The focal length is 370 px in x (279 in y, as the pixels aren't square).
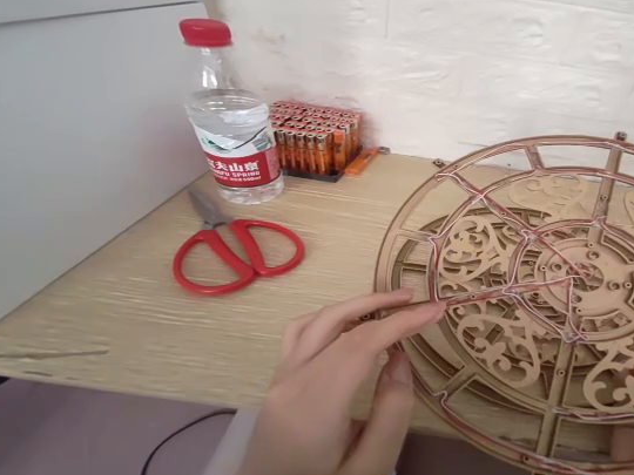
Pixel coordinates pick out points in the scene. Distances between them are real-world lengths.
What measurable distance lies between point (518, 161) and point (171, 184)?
43.8cm

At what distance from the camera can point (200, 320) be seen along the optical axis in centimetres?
34.1

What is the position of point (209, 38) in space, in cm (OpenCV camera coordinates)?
(-7.9, -19.4, 28.5)

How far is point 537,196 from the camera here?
8.62 inches

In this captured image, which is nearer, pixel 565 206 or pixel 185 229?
pixel 565 206

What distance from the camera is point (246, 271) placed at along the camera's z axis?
367 millimetres

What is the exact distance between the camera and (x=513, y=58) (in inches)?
13.18

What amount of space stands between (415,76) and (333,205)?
0.750ft

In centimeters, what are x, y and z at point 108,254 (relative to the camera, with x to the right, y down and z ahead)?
(-16.8, 1.2, 41.2)

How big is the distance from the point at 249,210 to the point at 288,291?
13.8 cm

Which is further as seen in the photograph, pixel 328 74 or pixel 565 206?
pixel 328 74

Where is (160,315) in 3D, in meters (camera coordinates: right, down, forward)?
(-0.106, 0.072, 0.351)

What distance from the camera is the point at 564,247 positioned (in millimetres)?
211

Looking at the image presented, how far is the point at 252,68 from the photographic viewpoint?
0.482 m

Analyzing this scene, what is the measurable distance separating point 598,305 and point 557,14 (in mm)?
374

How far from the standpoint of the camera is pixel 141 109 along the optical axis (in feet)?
1.368

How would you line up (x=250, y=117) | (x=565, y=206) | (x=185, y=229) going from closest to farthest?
(x=565, y=206) < (x=250, y=117) < (x=185, y=229)

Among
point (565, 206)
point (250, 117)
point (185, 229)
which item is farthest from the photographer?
point (185, 229)

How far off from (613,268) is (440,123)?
1.120ft

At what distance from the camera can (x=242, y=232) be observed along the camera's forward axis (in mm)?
407

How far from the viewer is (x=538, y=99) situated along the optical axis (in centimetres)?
36.5

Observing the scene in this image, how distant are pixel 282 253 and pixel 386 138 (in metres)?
0.264
